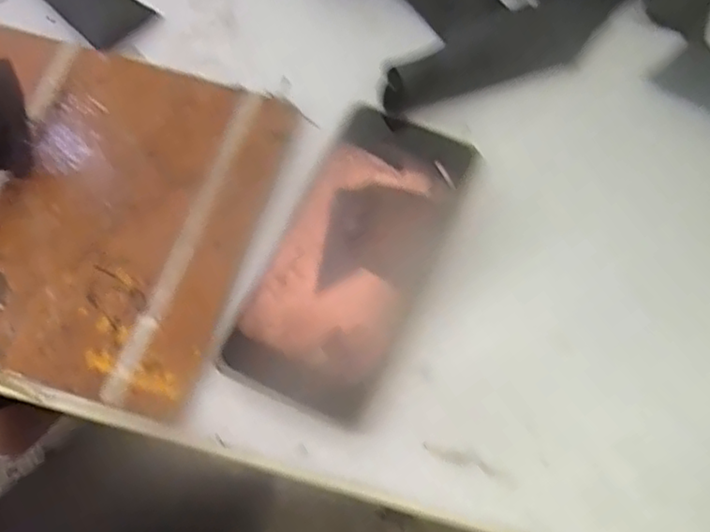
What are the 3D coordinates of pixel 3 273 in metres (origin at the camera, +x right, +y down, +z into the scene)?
(-0.172, 0.004, 0.318)

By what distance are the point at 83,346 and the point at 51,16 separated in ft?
0.73

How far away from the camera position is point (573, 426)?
0.31 metres

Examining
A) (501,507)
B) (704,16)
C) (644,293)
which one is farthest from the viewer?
(704,16)

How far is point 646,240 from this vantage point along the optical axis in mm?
343

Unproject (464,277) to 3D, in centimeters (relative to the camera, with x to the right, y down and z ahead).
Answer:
(5.5, 0.6, 32.6)

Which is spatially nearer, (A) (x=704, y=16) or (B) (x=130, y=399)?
(B) (x=130, y=399)

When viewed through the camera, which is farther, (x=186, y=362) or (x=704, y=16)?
(x=704, y=16)

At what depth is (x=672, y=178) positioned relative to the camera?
35.6cm

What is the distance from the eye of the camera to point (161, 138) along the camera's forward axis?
0.35 metres

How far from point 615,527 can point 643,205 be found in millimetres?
165

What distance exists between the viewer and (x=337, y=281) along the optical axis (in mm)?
319

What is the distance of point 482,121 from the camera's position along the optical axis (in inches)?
14.18

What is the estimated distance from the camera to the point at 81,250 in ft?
1.05

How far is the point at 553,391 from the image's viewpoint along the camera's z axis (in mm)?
314

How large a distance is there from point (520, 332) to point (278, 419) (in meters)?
0.12

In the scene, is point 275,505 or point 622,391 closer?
point 622,391

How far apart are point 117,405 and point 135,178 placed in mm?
116

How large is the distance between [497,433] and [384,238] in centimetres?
10.8

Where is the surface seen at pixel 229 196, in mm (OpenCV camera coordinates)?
(-65, -36, 336)

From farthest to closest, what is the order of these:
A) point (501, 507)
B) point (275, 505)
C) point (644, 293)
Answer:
point (275, 505)
point (644, 293)
point (501, 507)

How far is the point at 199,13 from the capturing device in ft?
1.33

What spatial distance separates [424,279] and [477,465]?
0.09 m
